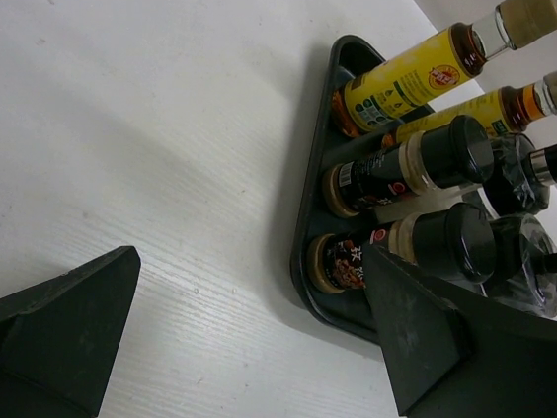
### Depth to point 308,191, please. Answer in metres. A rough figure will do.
0.25 m

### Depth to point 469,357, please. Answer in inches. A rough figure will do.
3 in

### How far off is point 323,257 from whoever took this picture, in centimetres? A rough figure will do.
25 cm

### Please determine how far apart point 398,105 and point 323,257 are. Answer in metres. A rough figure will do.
0.12 m

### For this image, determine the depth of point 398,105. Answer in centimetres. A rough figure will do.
28 cm

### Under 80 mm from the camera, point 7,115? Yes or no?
no

